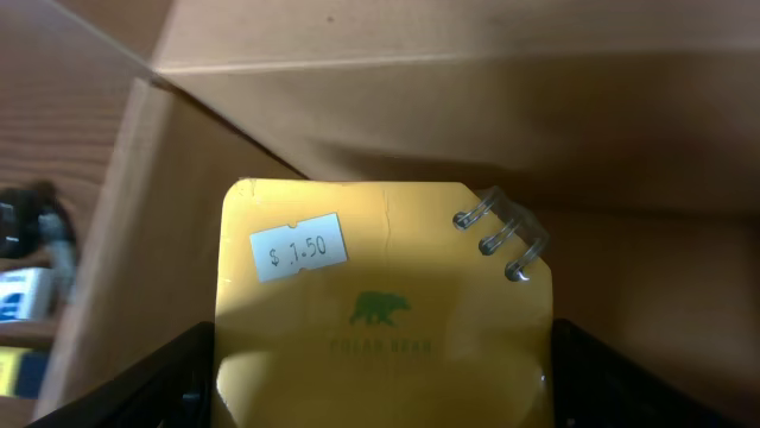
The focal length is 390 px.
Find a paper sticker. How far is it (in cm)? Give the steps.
Pixel: (302, 247)
Edge pixels: (255, 258), (342, 236)
Span in pixels = sqrt((342 - 255)^2 + (258 - 236)^2) = 90 px
Physical span: about 1.9 cm
Distance from the camera = focal length * physical span / span in pixels = 390 * 1.9 / 90 = 8.2 cm
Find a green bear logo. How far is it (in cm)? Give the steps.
Pixel: (378, 303)
Edge pixels: (356, 307), (409, 309)
Span in pixels = sqrt((409 - 356)^2 + (309 - 307)^2) = 53 px
Physical span: about 1.1 cm
Distance from the camera = focal length * physical span / span in pixels = 390 * 1.1 / 53 = 8.1 cm
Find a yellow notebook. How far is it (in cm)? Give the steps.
Pixel: (384, 332)
Edge pixels: (216, 303), (551, 303)
Span in pixels = 551 - 216 = 335 px
Physical span: about 7.0 cm
Distance from the camera = focal length * physical span / span in pixels = 390 * 7.0 / 335 = 8.1 cm
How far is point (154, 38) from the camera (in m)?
0.264
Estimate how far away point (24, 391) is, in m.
0.202
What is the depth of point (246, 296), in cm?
8.0
